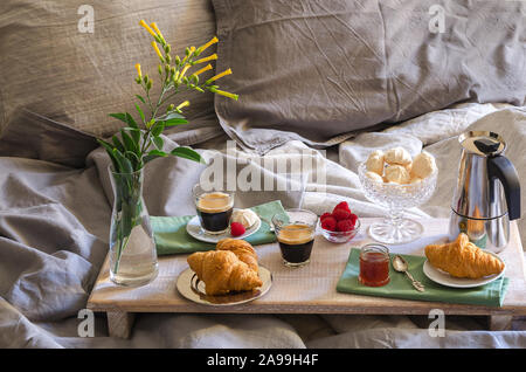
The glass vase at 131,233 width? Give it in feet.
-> 0.2 feet
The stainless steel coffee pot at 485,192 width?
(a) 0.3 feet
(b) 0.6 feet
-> (a) 0.3 feet
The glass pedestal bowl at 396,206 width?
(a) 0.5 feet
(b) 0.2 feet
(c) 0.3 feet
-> (c) 0.3 feet
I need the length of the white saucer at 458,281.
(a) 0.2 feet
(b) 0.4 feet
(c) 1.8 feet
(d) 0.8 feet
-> (b) 0.4 feet
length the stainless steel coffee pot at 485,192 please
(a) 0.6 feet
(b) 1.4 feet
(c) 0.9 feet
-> (a) 0.6 feet
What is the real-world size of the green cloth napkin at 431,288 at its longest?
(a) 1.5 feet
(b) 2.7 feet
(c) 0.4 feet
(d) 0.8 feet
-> (d) 0.8 feet
